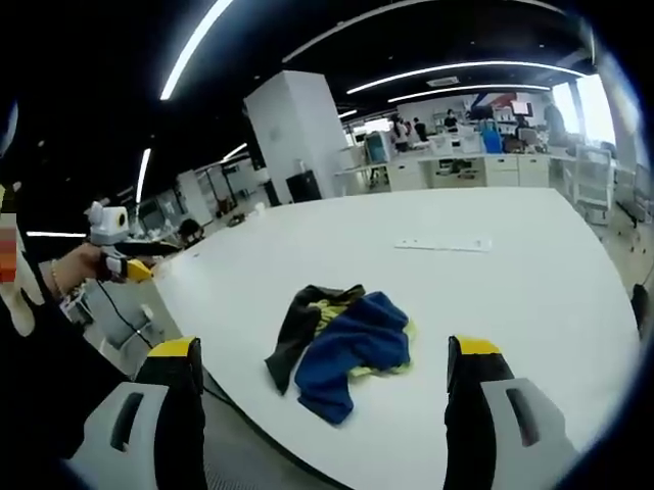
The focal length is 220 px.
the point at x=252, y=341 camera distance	439 millimeters
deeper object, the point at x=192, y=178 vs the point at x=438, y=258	the point at x=192, y=178
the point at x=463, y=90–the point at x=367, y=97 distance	2914 millimeters
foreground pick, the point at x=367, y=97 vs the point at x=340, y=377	the point at x=340, y=377
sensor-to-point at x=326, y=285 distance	563 millimeters
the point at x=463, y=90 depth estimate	3898 millimeters
